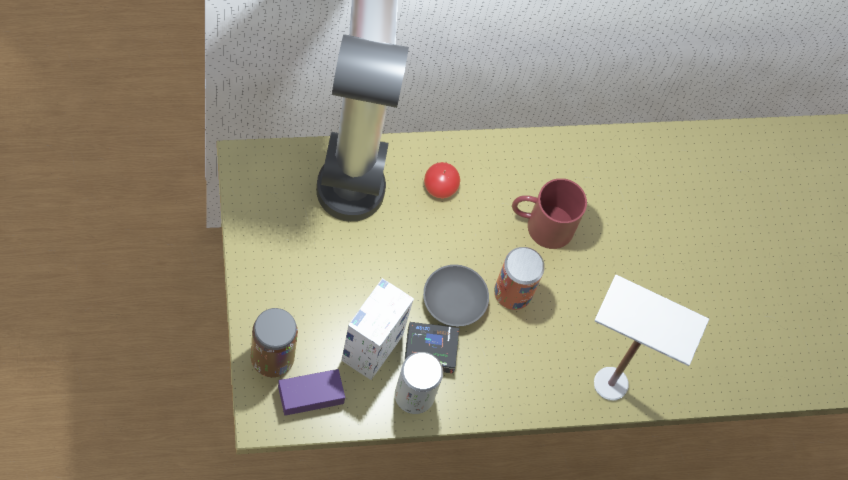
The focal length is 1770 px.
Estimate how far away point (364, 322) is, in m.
2.739
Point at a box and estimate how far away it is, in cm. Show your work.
Position in the image: (434, 343)
Edges: (406, 344), (456, 350)
Span in the image = √((456 − 406)² + (350 − 344)²) = 50 px
Actual span ≈ 8.2 cm
Distance from the camera = focal length × actual span ÷ span in the image = 1770 × 8.2 ÷ 50 = 290.3 cm
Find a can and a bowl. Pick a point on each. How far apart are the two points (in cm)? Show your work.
Can: at (418, 382), depth ≈ 275.5 cm
Bowl: at (456, 295), depth ≈ 294.8 cm
Difference across the image ≈ 14.4 cm
Depth difference = 294.8 − 275.5 = 19.3 cm
Distance = √(difference across the image² + depth difference²) = √(14.4² + 19.3²) = 24.1 cm
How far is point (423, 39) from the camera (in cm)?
310.5
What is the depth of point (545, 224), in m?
2.933
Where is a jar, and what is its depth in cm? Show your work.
Position in the image: (273, 342)
Edges: (252, 341), (295, 344)
Span in the image = √((295 − 252)² + (344 − 341)²) = 43 px
Actual span ≈ 6.7 cm
Distance from the camera = focal length × actual span ÷ span in the image = 1770 × 6.7 ÷ 43 = 275.8 cm
